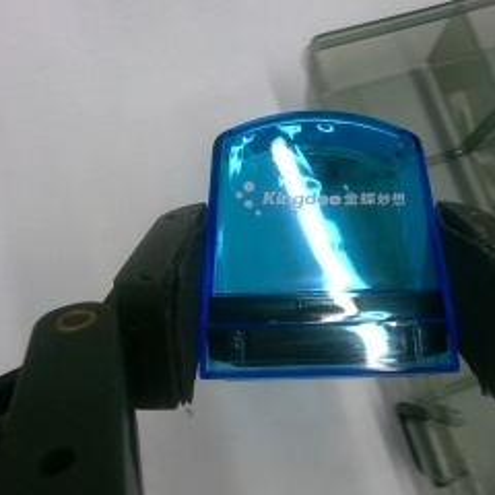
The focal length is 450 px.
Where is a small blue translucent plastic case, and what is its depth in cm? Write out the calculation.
Location: (326, 295)
Endpoints: (328, 112), (328, 374)
Size in pixels = 374 - 112 = 262 px
Actual size: about 5.5 cm
Depth = focal length * actual size / size in pixels = 450 * 5.5 / 262 = 9.4 cm
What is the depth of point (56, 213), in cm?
19.4
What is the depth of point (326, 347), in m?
0.086
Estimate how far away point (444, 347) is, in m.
0.086
